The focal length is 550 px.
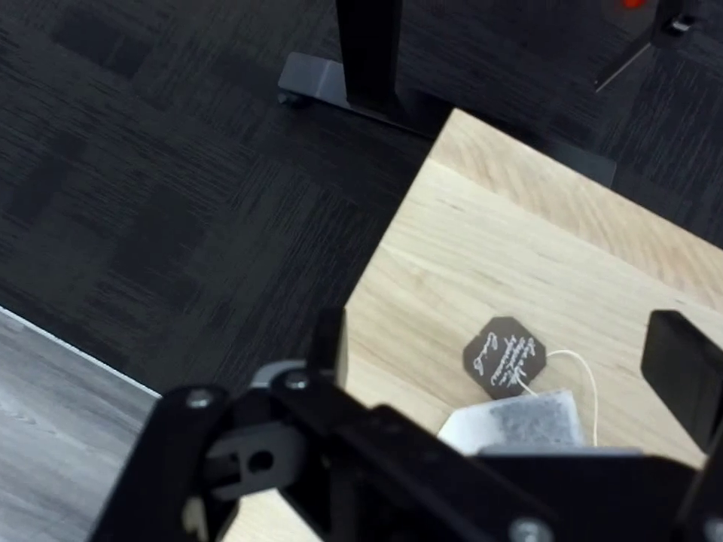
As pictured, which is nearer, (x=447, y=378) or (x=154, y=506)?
(x=154, y=506)

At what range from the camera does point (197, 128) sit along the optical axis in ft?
3.66

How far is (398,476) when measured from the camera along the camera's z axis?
0.267 feet

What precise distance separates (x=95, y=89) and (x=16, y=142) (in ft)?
0.59

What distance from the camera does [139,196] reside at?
1.10m

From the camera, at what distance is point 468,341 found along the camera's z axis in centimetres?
21.6

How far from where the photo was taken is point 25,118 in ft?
3.68

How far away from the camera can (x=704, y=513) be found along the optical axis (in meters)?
0.07

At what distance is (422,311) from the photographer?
0.22 m

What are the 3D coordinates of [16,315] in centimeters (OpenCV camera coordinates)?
(-64.4, 8.4, 107.5)

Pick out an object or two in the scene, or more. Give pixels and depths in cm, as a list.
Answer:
- dark tag (504, 357): 21.4 cm
- teabag (534, 419): 20.2 cm

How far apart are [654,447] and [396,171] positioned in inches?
36.66

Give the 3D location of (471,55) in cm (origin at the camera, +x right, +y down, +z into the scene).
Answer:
(23.0, -45.1, 114.5)

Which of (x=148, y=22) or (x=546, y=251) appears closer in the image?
(x=546, y=251)

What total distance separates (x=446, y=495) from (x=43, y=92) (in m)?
1.29

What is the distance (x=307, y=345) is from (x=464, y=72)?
2.114ft

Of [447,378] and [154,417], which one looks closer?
[154,417]

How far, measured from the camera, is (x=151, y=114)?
1119mm
